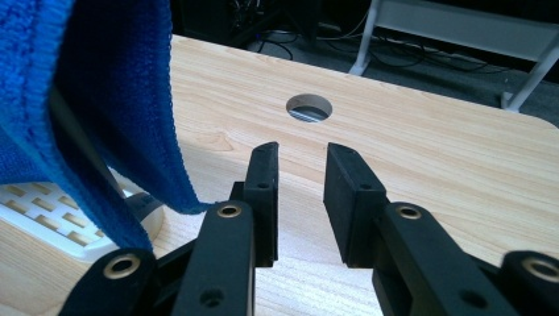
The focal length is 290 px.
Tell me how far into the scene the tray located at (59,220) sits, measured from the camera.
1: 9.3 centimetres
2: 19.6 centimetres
2
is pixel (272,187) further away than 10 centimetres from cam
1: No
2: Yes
1
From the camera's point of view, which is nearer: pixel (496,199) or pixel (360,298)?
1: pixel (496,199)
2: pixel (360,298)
2
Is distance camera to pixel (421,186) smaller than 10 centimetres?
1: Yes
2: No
2
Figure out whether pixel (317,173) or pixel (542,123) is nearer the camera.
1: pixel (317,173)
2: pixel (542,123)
1
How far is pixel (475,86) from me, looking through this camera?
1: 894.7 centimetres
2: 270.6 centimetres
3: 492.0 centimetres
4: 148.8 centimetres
4
